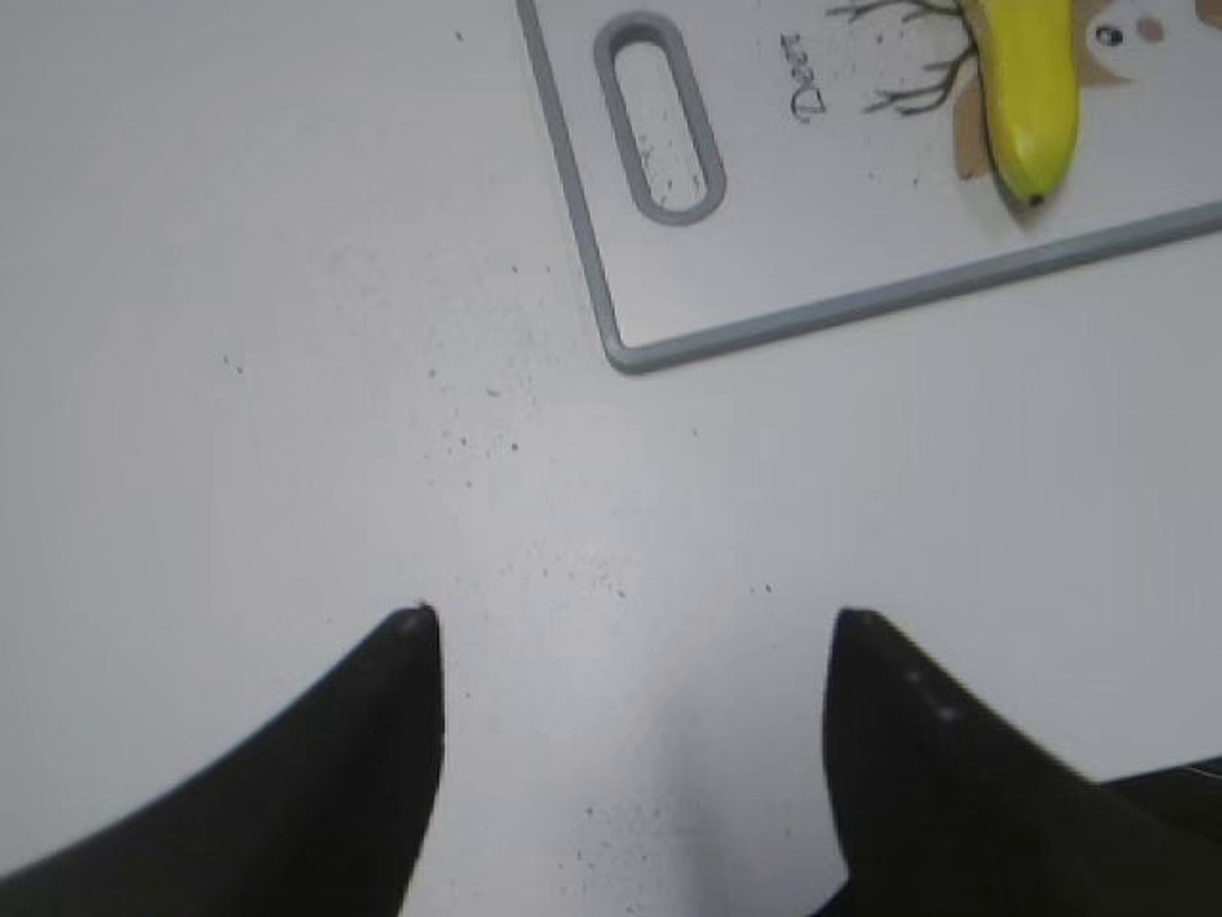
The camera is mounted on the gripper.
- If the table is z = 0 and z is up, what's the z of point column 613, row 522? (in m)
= 0.000
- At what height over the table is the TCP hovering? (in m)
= 0.224
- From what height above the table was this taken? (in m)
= 0.348
